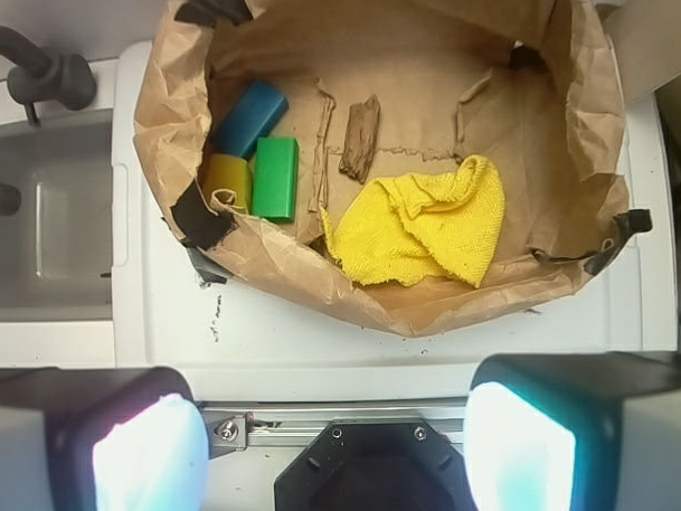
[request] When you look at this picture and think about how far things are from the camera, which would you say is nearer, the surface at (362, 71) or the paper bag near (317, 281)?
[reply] paper bag near (317, 281)
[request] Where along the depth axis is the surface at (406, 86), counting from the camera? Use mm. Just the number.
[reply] 288
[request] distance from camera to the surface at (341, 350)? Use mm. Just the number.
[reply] 279
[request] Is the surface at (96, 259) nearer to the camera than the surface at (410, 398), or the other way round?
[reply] surface at (410, 398)
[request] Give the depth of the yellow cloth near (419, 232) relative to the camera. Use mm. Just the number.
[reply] 258
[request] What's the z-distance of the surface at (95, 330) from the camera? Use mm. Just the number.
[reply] 290
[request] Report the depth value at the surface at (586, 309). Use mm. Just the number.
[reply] 282
